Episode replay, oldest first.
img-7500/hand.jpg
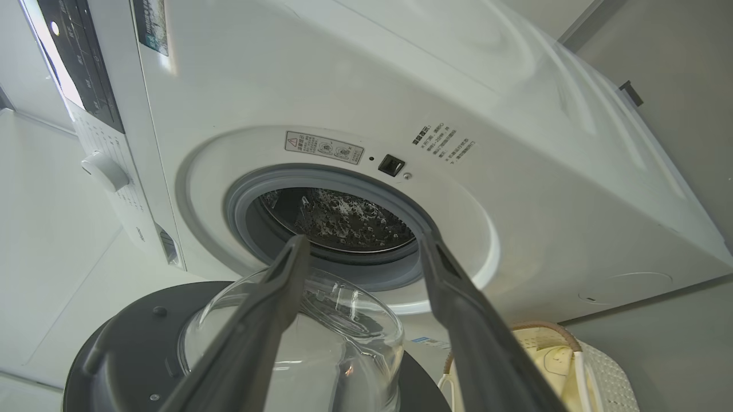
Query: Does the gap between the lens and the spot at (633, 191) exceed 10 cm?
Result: yes
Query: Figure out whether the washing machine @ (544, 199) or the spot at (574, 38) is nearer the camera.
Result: washing machine @ (544, 199)
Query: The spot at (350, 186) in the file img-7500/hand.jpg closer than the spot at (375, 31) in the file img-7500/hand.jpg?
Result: no
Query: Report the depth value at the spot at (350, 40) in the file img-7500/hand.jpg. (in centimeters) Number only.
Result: 19.7
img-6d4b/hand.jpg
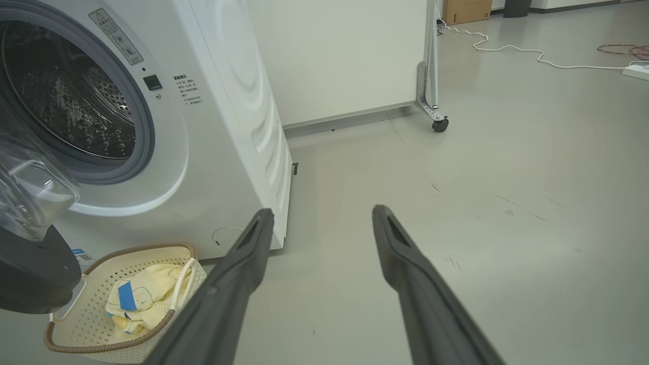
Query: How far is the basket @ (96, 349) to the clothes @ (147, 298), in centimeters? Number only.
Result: 11.1
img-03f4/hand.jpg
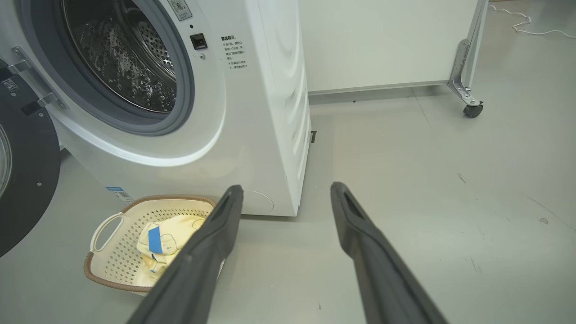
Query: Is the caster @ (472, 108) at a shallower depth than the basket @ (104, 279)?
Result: no
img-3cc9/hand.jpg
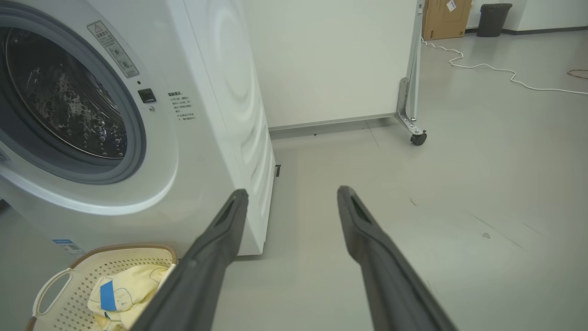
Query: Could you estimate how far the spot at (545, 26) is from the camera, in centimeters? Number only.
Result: 220.1
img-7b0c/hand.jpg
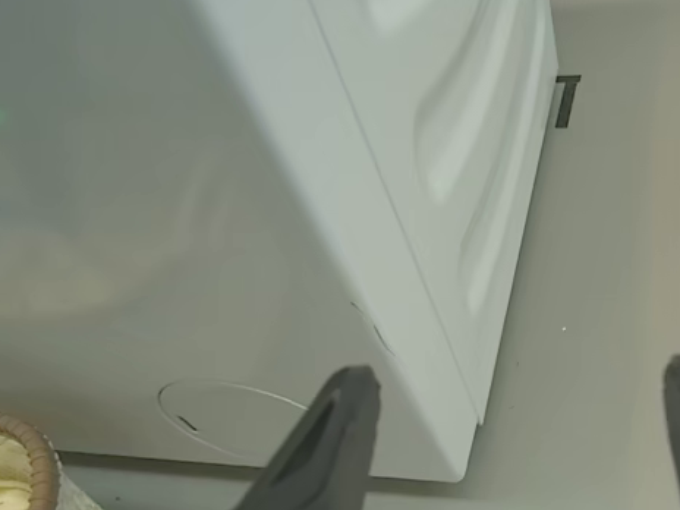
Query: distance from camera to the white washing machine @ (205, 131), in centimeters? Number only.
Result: 24.2
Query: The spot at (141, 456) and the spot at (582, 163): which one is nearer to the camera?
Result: spot at (141, 456)
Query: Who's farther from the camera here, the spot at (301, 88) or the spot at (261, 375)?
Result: spot at (261, 375)
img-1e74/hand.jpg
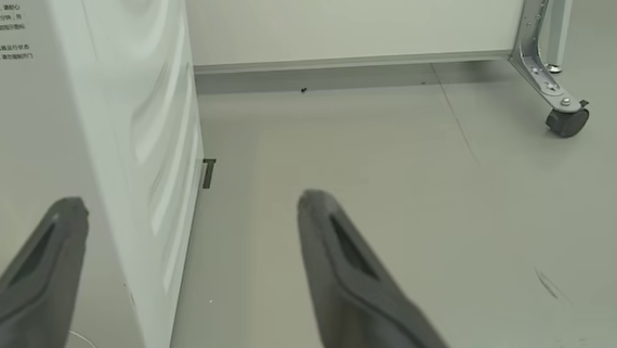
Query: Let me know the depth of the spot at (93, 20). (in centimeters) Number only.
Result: 36.2
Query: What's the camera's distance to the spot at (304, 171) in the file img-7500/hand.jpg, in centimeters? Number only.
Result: 31.8
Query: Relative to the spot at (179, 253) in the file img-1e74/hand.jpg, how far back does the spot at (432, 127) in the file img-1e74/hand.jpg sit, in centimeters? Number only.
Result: 32.5
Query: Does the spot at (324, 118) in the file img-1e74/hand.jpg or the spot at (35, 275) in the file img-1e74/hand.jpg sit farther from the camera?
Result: spot at (324, 118) in the file img-1e74/hand.jpg
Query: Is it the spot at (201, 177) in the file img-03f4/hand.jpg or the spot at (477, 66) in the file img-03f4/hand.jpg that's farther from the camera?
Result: spot at (477, 66) in the file img-03f4/hand.jpg
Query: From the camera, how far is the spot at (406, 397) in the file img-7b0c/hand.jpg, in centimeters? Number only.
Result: 34.6
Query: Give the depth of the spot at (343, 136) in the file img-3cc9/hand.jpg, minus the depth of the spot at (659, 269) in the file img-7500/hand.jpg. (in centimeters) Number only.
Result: 74.4
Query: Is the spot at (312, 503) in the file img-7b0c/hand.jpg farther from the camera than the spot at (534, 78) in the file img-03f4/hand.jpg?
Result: no
